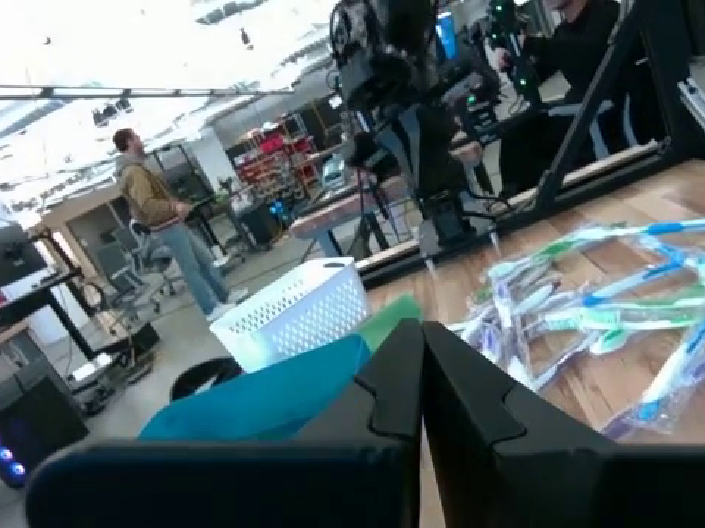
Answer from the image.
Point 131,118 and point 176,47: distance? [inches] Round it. They're about 34 inches apart.
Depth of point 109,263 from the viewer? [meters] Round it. 5.16 meters, roughly.
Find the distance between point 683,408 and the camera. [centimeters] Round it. Around 30 centimeters.
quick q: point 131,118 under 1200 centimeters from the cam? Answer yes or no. yes
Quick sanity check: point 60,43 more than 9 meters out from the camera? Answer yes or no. no
